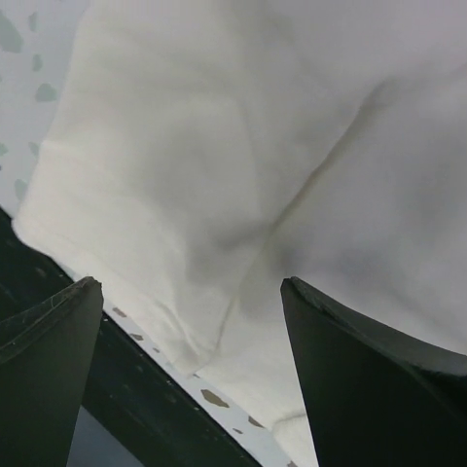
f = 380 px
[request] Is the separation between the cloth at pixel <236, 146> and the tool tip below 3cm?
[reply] No
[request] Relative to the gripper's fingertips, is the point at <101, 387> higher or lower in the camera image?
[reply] Lower
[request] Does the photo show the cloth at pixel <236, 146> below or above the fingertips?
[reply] Above
